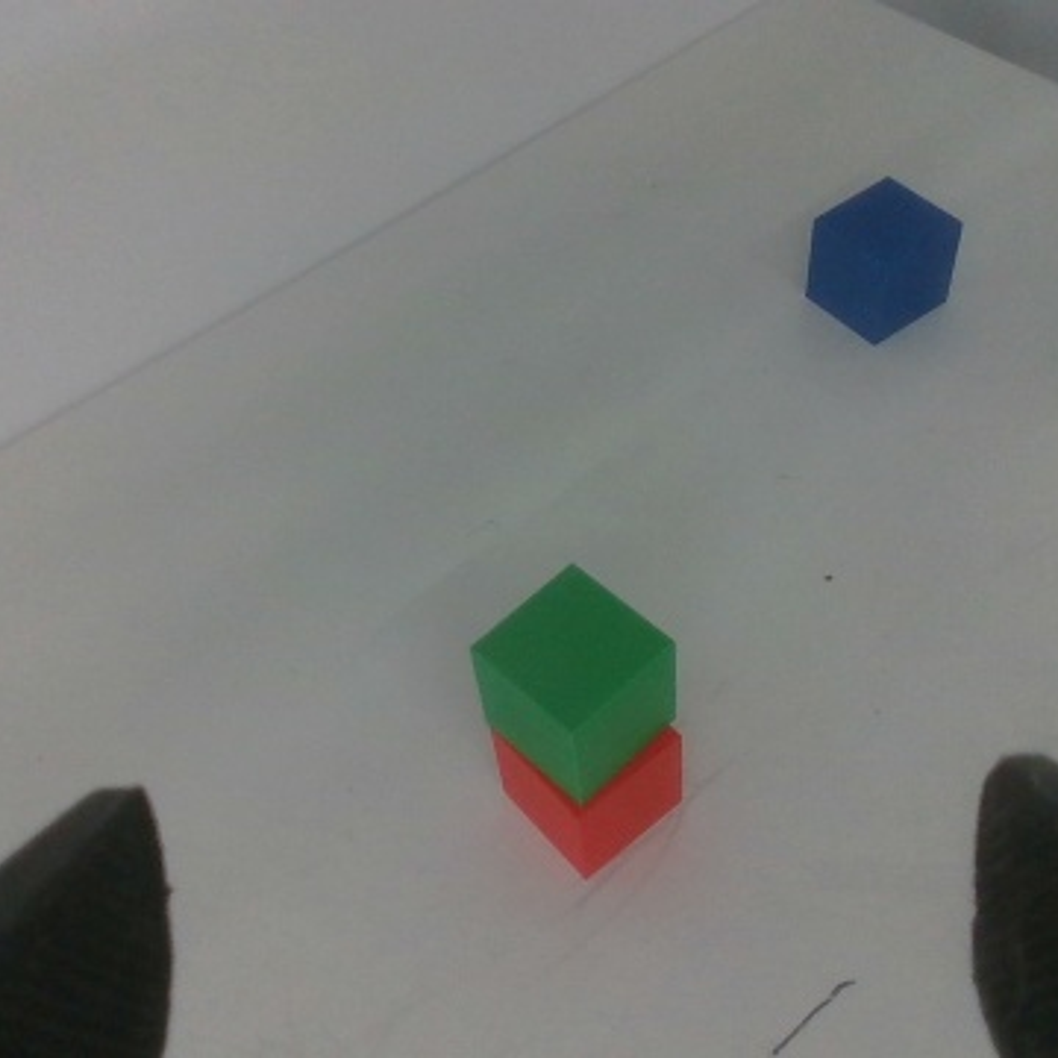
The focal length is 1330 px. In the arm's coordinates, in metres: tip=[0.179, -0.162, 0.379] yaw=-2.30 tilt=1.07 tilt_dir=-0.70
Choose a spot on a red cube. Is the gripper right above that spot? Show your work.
Red cube: pixel (595, 800)
Where the gripper would land: below the image
Gap right in the image ≈ -0.008 m
Gap up in the image ≈ 0.185 m
Image right, in the arm's axes = (cos(yaw), sin(yaw)) = (cos(-2.30), sin(-2.30)) = (-0.666, -0.746)
Image up, in the arm's axes = (-sin(yaw), cos(yaw)) = (0.746, -0.666)
Move = gap right × image right + gap up × image up = -0.008 × (-0.666, -0.746) + 0.185 × (0.746, -0.666) = (0.143, -0.117) m
Target = tip + move = (0.179, -0.162) + (0.143, -0.117) = (0.322, -0.279) m
Length of the move = √(0.143² + (-0.117)²) = 0.185 m
Lined up (within 0.02 m)? 0.185 ≥ 0.02, so no
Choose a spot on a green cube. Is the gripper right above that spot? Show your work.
Green cube: pixel (577, 674)
Where the gripper would land: below the image
Gap right in the image ≈ -0.009 m
Gap up in the image ≈ 0.200 m
Image right, in the arm's axes = (cos(yaw), sin(yaw)) = (cos(-2.30), sin(-2.30)) = (-0.666, -0.746)
Image up, in the arm's axes = (-sin(yaw), cos(yaw)) = (0.746, -0.666)
Move = gap right × image right + gap up × image up = -0.009 × (-0.666, -0.746) + 0.200 × (0.746, -0.666) = (0.155, -0.126) m
Target = tip + move = (0.179, -0.162) + (0.155, -0.126) = (0.334, -0.288) m
Length of the move = √(0.155² + (-0.126)²) = 0.200 m
Lined up (within 0.02 m)? 0.200 ≥ 0.02, so no
